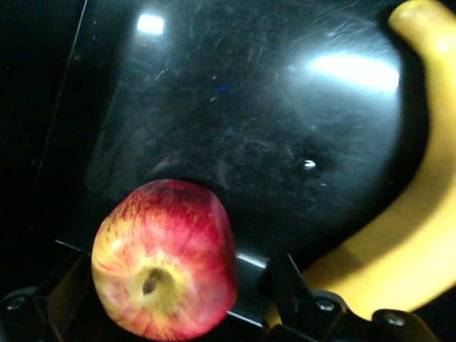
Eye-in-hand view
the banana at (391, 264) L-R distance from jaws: right: 10 cm
